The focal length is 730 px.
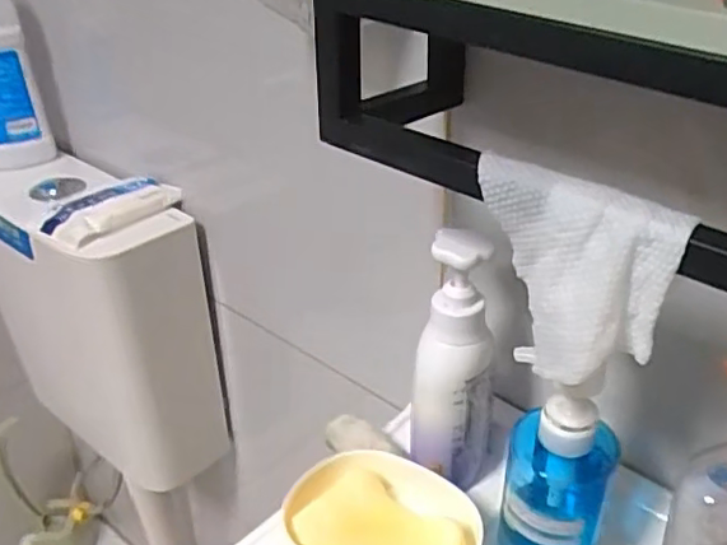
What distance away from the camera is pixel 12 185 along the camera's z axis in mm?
945

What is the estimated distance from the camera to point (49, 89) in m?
1.014

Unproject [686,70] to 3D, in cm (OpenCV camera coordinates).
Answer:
(12.9, -8.1, 27.2)

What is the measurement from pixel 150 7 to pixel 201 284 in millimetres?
307

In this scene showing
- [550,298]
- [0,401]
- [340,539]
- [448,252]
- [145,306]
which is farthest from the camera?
[0,401]

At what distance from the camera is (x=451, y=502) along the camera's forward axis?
1.769ft

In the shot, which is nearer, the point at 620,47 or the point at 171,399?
the point at 620,47

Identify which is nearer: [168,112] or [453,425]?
[453,425]

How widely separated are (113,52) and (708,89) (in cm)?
79.7

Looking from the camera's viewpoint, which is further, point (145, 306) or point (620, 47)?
point (145, 306)

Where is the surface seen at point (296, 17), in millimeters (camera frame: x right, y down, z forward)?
(-44, -171, 494)

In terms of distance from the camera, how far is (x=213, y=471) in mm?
1194

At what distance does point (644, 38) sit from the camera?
0.281 m

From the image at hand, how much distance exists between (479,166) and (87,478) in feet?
3.866

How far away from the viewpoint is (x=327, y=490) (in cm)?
55.0

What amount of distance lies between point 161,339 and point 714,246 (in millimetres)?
719

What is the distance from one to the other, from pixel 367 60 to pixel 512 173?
0.131 m

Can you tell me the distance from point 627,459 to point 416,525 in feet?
0.539

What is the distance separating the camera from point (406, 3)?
1.206 feet

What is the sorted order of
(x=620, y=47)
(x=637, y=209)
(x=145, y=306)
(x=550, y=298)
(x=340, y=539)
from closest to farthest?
(x=620, y=47), (x=637, y=209), (x=550, y=298), (x=340, y=539), (x=145, y=306)

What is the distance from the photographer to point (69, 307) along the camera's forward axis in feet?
3.026

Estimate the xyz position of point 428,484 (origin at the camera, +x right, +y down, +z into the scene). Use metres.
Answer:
(0.050, 0.158, 0.548)

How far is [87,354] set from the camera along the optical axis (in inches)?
37.71
